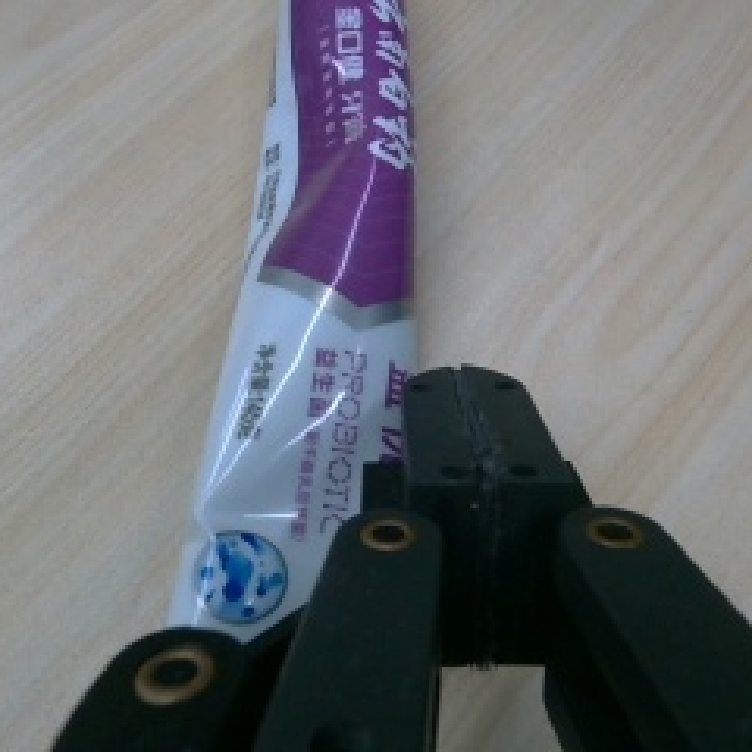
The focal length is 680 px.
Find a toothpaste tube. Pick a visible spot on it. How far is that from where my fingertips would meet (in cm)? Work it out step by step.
Where the fingertips would meet: at (462, 421), depth ≈ 11.4 cm
Toothpaste tube: at (318, 361), depth ≈ 10.6 cm
Ahead = object depth - fingertip depth = 10.6 - 11.4 = -0.8 cm
Right of the fingertips ≈ -2.3 cm
Down from the fingertips ≈ -1.0 cm
Distance = √(ahead² + right² + down²) = √((-0.8)² + (-2.3)² + (-1.0)²) = 2.6 cm
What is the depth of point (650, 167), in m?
0.154
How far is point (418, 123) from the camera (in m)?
0.164
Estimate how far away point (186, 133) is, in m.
0.168
